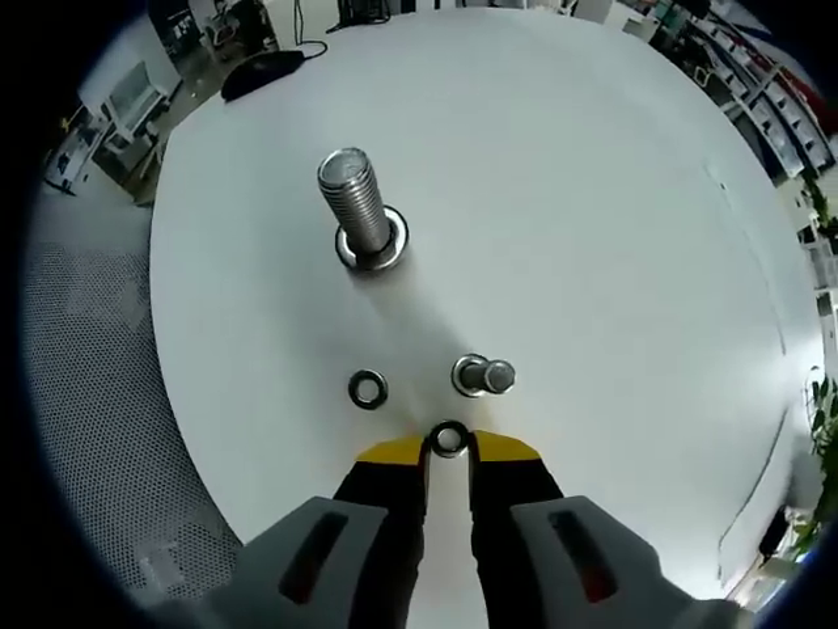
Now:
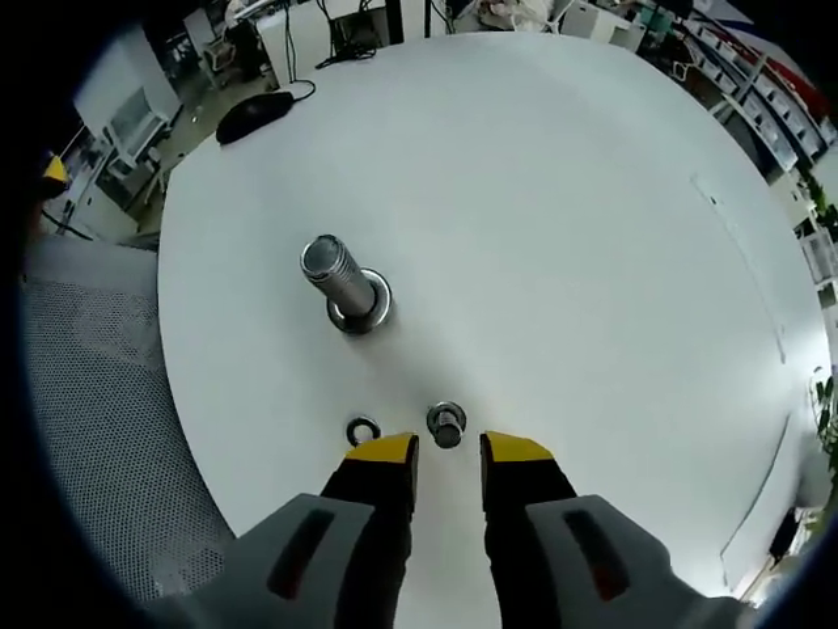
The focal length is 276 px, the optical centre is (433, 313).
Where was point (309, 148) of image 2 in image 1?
[320, 100]
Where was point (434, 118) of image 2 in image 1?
[450, 77]
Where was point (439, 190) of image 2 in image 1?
[457, 140]
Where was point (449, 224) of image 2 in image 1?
[468, 172]
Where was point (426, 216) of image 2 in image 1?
[443, 163]
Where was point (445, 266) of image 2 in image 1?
[464, 212]
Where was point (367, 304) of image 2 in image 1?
[382, 237]
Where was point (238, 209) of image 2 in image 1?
[241, 157]
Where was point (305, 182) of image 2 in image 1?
[315, 130]
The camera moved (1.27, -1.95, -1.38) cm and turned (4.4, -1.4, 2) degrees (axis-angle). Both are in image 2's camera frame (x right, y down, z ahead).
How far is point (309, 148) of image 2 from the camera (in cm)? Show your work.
Same point in image 1: (320, 100)
Lens distortion: too large to triangulate
Depth by eye ≈ 21.1 cm
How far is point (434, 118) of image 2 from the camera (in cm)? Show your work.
Same point in image 1: (450, 77)
Lens distortion: too large to triangulate
Depth by eye ≈ 21.9 cm
